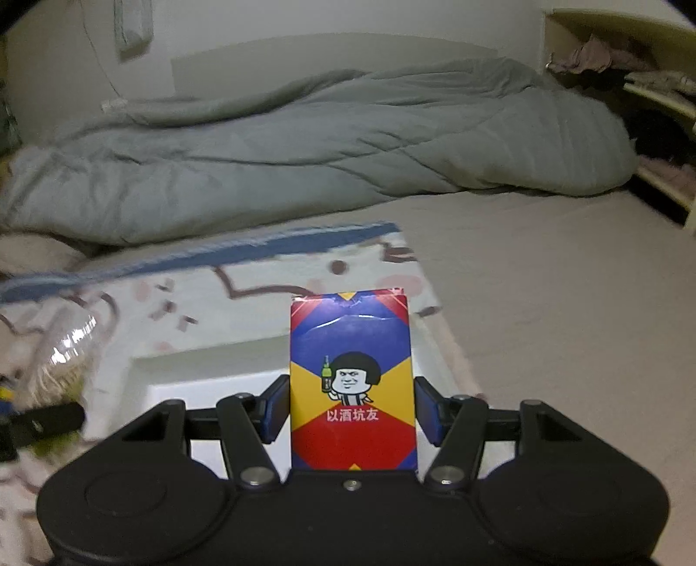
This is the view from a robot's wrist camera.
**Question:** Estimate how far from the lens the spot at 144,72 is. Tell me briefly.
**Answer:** It's about 729 mm away.

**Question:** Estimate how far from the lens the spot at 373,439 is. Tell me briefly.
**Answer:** It's about 123 mm away.

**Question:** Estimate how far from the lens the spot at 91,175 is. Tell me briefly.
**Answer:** It's about 518 mm away.

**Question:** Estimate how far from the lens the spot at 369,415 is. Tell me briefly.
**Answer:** It's about 126 mm away.

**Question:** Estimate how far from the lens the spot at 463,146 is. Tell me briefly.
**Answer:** It's about 614 mm away.

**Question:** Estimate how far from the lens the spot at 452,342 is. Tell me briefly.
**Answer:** It's about 327 mm away.

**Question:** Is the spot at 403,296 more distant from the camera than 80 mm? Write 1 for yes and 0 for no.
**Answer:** 1

